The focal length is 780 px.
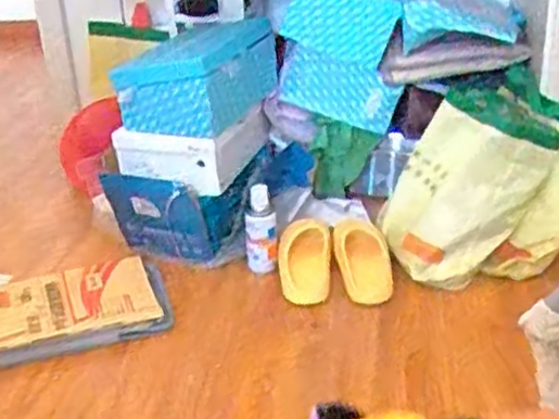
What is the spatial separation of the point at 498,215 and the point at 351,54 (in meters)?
0.45

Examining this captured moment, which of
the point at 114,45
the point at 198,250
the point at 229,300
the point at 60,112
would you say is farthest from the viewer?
the point at 60,112

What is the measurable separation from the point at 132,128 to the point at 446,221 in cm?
64.1

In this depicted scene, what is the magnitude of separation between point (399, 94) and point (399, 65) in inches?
2.75

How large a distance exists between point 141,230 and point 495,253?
27.55 inches

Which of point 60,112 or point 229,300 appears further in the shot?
point 60,112

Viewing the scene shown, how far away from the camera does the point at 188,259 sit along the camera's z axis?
1617 mm

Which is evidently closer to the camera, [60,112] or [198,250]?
[198,250]

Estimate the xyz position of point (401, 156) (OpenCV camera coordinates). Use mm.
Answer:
(269, -116, 1716)

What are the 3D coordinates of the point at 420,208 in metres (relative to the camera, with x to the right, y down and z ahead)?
(0.278, -0.001, 1.529)

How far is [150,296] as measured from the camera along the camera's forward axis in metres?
1.55

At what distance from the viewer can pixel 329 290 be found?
1.49 m

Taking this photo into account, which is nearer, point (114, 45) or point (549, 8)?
point (549, 8)

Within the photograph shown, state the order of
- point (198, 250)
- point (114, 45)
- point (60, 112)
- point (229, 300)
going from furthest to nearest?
point (60, 112) → point (114, 45) → point (198, 250) → point (229, 300)

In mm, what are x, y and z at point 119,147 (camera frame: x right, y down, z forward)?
(-316, -124, 1544)

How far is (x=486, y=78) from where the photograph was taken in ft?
5.13

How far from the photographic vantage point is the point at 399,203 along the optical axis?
5.162 feet

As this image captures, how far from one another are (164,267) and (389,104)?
0.58 metres

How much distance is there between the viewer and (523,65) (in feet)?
5.08

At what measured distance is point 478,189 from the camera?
144.7cm

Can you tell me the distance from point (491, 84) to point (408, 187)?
0.866 feet

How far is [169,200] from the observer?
154.9 centimetres

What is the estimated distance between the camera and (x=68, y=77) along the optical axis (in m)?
2.37
